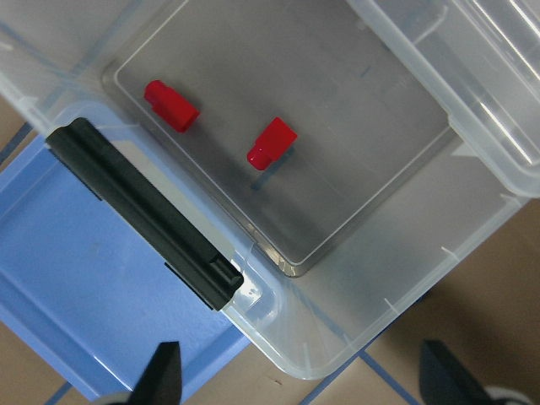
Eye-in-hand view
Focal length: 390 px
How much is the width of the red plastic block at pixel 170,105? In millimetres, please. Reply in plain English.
The physical width of the red plastic block at pixel 170,105 comes out to 32 millimeters.
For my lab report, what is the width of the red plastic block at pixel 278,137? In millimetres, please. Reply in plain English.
The estimated width of the red plastic block at pixel 278,137 is 32 millimeters.
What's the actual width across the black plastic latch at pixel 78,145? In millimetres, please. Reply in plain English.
Side to side, the width of the black plastic latch at pixel 78,145 is about 33 millimeters.
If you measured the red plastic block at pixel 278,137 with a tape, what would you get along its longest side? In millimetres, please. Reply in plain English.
The object referred to as the red plastic block at pixel 278,137 is roughly 57 millimeters long.
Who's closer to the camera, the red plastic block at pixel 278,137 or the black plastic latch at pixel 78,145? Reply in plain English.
Comparing how far the red plastic block at pixel 278,137 and the black plastic latch at pixel 78,145 are from the camera, the nearer is the black plastic latch.
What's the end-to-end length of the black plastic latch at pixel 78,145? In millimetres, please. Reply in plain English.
The longest measurement of the black plastic latch at pixel 78,145 is around 178 millimeters.
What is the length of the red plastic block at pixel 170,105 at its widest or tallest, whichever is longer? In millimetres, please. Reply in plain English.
At full length, the red plastic block at pixel 170,105 measures close to 61 millimeters.
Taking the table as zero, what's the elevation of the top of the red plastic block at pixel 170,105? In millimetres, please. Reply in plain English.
The top of the red plastic block at pixel 170,105 is 38 millimeters above the table.
